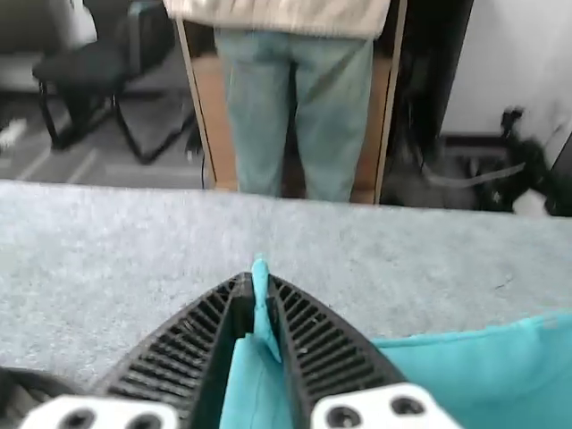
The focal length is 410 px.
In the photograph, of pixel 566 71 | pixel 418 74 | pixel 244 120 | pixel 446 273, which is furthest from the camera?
pixel 418 74

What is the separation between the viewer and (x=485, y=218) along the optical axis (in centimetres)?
39.3

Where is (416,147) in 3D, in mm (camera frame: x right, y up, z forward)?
(597, 268, 1742)

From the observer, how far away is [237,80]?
2.830 feet

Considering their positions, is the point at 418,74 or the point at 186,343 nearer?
the point at 186,343

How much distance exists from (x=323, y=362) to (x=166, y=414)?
3.5 cm

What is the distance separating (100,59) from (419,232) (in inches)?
59.22

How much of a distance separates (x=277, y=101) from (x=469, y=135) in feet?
3.469

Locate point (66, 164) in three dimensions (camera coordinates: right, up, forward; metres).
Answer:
(-0.918, 0.200, 1.785)

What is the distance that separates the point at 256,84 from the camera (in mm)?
856

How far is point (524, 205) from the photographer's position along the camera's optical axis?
53.21 inches

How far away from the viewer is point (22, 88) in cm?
197.7

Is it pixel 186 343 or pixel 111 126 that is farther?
pixel 111 126

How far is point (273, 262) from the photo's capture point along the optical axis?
1.200ft

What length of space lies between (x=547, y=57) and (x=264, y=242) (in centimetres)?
145.3

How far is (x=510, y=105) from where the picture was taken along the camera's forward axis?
1507 mm

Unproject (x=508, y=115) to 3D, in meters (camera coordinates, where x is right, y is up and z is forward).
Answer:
(0.866, 0.353, 1.532)

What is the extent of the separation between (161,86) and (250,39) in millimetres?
1430

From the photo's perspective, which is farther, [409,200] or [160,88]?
[160,88]

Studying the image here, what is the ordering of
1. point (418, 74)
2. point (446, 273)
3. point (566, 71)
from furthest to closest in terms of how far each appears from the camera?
point (418, 74) > point (566, 71) > point (446, 273)

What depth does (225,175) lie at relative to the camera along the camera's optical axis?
1.326 m

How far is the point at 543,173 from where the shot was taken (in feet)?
4.488

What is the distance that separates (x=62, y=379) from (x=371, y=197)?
1.077 metres
